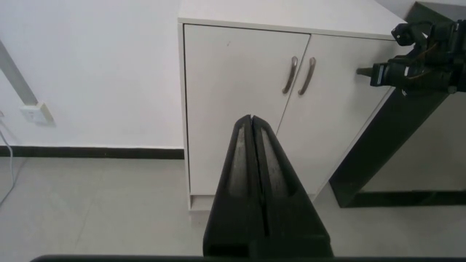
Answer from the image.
### If the photo were rotated 180 degrees, which side of the wall socket seen at (36, 113) would the handle seen at (285, 90) be on, right or left?
left

### To give the wall socket seen at (36, 113) more sideways clearance from the handle seen at (285, 90), which way should the wall socket seen at (36, 113) be slid in the image, left or right?
left

### Is the claim 'the handle seen at (285, 90) is nearer the camera than the wall socket seen at (36, 113)' true?
yes

